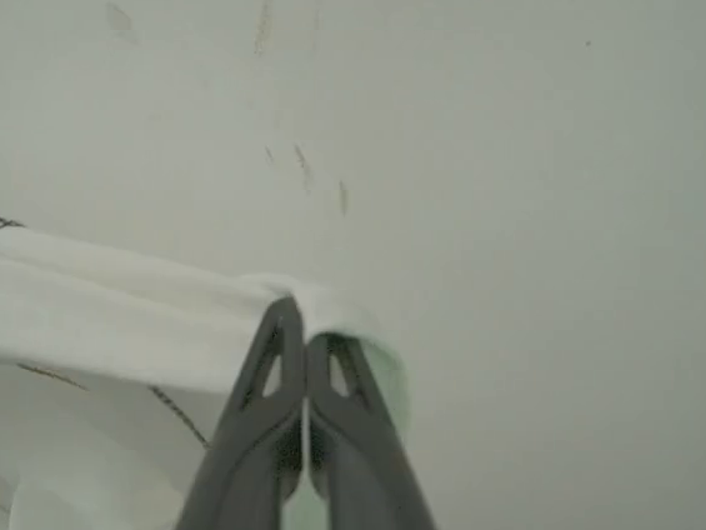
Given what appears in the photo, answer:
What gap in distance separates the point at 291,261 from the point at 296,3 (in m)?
0.114

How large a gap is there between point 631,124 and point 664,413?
0.136 metres

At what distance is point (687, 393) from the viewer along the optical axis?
0.273 metres

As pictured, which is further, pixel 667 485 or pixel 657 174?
pixel 667 485

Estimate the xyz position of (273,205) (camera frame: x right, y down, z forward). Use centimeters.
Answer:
(-3.5, -2.6, 26.8)

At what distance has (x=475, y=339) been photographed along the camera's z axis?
0.282 meters

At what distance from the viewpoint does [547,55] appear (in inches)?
8.27

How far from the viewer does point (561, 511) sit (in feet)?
1.076

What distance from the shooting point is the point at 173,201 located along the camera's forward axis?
27.8 centimetres

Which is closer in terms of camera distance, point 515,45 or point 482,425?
point 515,45

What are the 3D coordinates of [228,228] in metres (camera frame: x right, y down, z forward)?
(-0.057, -0.017, 0.279)

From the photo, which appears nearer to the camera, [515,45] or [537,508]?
[515,45]

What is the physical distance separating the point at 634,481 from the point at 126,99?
29.3 cm

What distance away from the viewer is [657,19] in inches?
7.77

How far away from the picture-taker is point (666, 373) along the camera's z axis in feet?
0.884

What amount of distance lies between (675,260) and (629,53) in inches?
3.28

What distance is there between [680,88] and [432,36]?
0.083 metres

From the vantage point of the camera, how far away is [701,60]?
0.201 meters

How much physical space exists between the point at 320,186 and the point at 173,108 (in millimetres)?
70

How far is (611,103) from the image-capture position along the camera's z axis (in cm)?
21.4

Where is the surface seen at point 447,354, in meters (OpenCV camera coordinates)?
(0.043, 0.041, 0.290)
